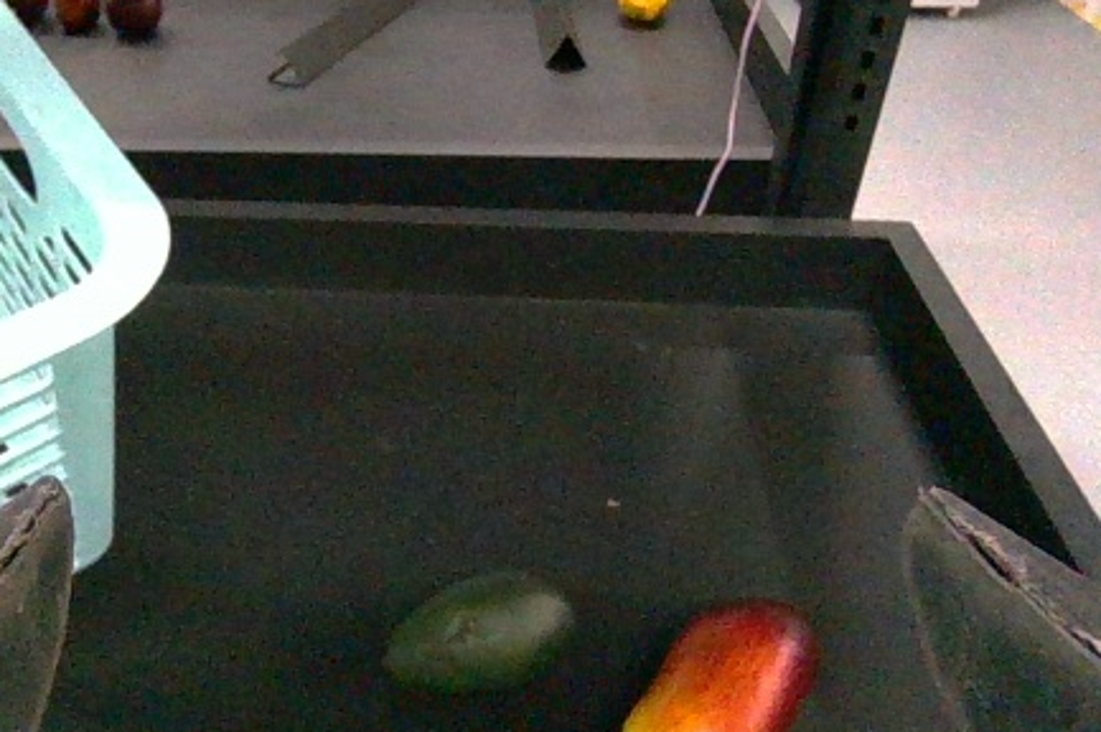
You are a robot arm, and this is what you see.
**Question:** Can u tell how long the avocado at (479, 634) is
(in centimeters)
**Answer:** 9.3 centimeters

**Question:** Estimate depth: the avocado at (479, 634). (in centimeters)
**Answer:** 50.3 centimeters

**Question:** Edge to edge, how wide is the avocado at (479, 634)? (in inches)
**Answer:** 2.1 inches

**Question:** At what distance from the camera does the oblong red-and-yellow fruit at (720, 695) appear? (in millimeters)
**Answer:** 466 millimeters

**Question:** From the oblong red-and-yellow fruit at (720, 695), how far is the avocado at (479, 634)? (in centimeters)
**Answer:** 11.6 centimeters

